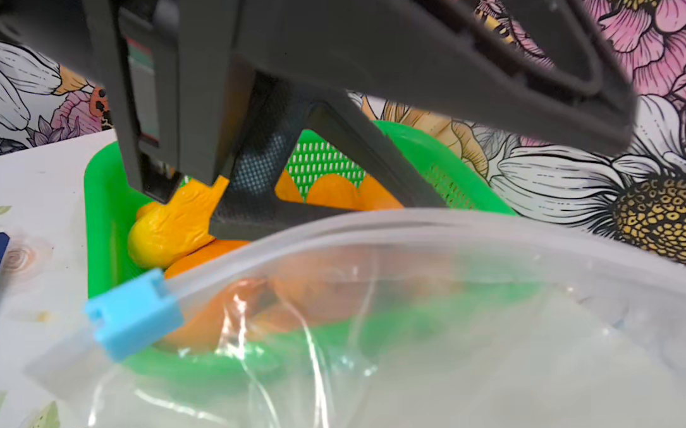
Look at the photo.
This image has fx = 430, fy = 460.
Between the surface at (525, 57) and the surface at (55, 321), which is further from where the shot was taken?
The surface at (55, 321)
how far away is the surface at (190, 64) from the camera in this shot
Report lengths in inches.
2.7 inches
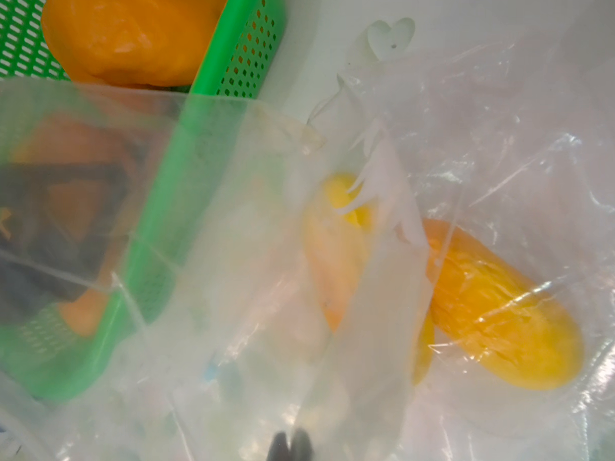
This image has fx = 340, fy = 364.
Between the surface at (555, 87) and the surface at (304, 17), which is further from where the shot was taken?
The surface at (304, 17)
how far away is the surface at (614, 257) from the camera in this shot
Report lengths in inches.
8.3 inches
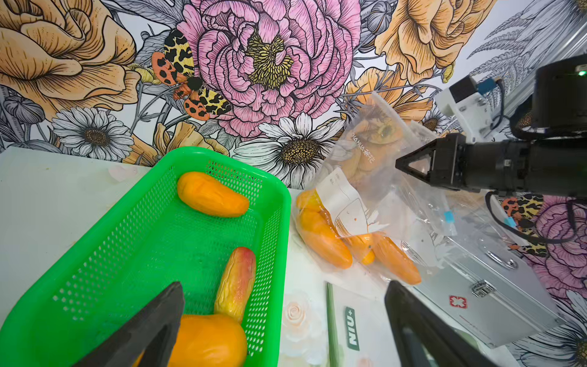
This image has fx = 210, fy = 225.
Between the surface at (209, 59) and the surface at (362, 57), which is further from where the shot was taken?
The surface at (362, 57)
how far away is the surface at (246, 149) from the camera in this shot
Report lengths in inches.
20.4 inches
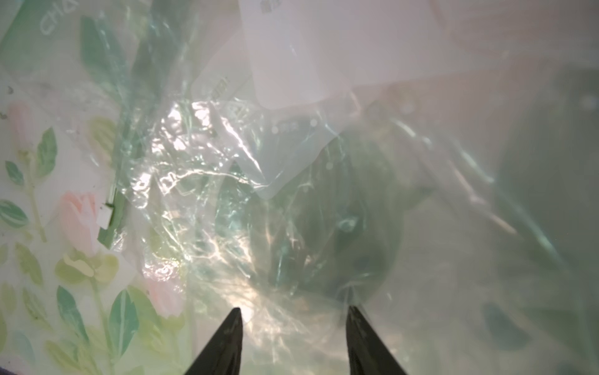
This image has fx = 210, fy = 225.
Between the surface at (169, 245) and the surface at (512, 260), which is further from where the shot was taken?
The surface at (169, 245)
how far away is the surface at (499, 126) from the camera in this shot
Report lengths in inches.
3.4 inches
